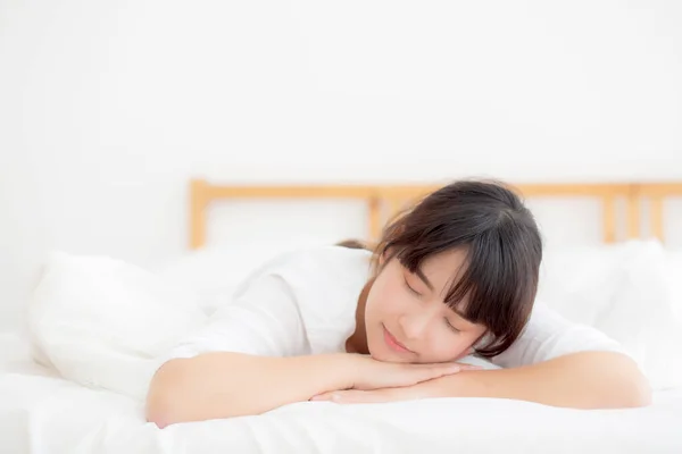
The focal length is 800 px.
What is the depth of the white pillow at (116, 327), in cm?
119.8
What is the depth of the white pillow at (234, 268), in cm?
175.6
